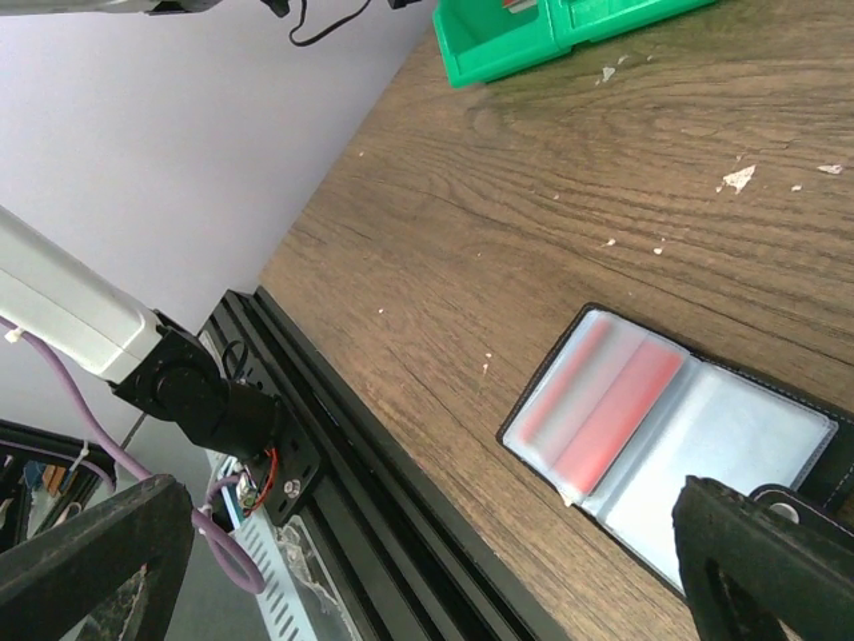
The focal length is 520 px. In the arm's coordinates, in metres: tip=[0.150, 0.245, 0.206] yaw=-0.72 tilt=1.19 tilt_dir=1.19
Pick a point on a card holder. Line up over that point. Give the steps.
Card holder: pixel (627, 413)
Going straight down, the gripper lands at: (729, 615)
Gap right in the picture ≈ -0.016 m
Gap up in the picture ≈ 0.091 m
Picture right, in the arm's axes = (cos(yaw), sin(yaw)) = (cos(-0.72), sin(-0.72)) = (0.752, -0.659)
Picture up, in the arm's axes = (-sin(yaw), cos(yaw)) = (0.659, 0.752)
Move = gap right * picture right + gap up * picture up = -0.016 * (0.752, -0.659) + 0.091 * (0.659, 0.752) = (0.048, 0.079) m
Goal = tip + move = (0.150, 0.245) + (0.048, 0.079) = (0.198, 0.324) m
Distance to move = sqrt(0.048^2 + 0.079^2) = 0.092 m
Lined up before moving (within 0.02 m)? 0.092 >= 0.02, so no
